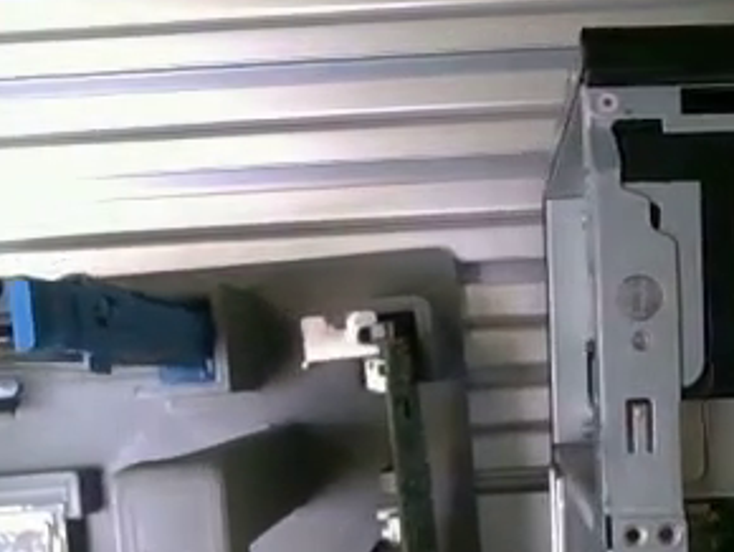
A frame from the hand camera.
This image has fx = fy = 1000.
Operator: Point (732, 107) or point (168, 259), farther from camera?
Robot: point (168, 259)
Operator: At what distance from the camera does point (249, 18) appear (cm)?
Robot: 39.9
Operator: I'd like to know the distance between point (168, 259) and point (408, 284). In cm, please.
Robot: 9.2
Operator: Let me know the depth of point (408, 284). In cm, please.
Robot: 37.7
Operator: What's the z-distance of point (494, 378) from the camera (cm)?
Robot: 37.4
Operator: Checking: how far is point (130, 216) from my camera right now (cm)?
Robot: 39.8
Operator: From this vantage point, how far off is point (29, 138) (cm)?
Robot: 40.6
